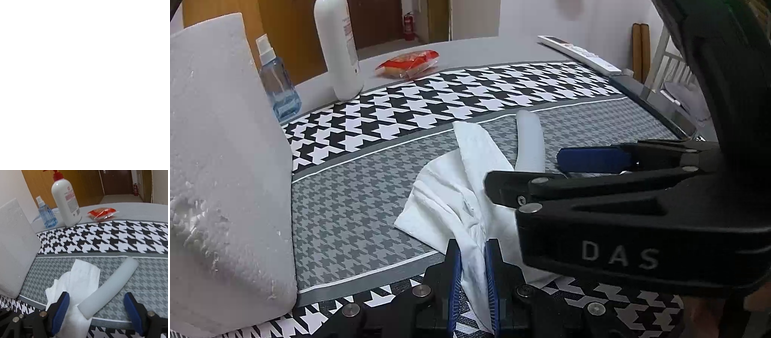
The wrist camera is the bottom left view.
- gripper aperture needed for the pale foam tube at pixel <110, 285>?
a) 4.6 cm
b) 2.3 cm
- b) 2.3 cm
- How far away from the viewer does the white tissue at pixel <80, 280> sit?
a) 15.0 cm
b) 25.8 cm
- a) 15.0 cm
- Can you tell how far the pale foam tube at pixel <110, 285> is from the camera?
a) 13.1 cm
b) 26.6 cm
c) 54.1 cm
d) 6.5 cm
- a) 13.1 cm
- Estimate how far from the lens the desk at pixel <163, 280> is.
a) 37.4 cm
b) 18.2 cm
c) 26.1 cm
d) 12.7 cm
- d) 12.7 cm
